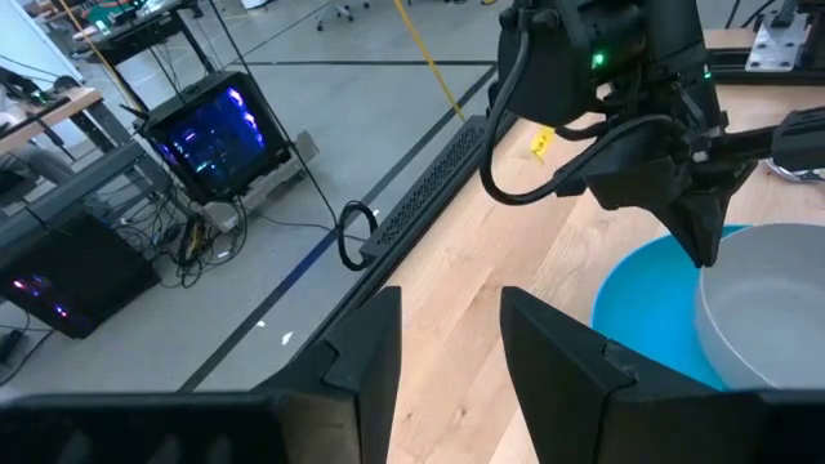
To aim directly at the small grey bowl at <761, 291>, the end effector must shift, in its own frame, down.
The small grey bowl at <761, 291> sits 37 centimetres from the gripper's fingertips.
